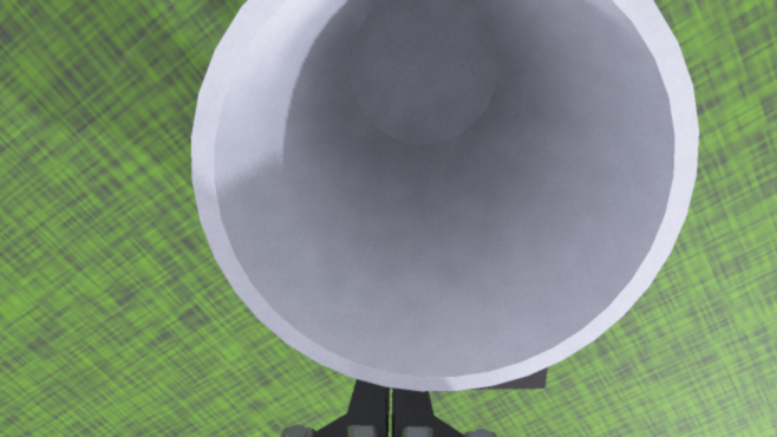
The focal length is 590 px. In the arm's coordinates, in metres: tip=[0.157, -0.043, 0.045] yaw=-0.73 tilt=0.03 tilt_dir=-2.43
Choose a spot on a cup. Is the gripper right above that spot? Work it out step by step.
Cup: pixel (443, 177)
Where the gripper would land: (391, 376)
Error right in the image ≈ 0.012 m
Error up in the image ≈ 0.054 m
Image right, in the arm's axes = (cos(yaw), sin(yaw)) = (cos(-0.73), sin(-0.73)) = (0.745, -0.667)
Image up, in the arm's axes = (-sin(yaw), cos(yaw)) = (0.667, 0.745)
Move = error right · image right + error up · image up = 0.012 · (0.745, -0.667) + 0.054 · (0.667, 0.745) = (0.045, 0.032) m
Target = tip + move = (0.157, -0.043) + (0.045, 0.032) = (0.202, -0.011) m
Distance to move = √(0.045² + 0.032²) = 0.055 m
Lined up (within 0.02 m)? 0.055 ≥ 0.02, so no
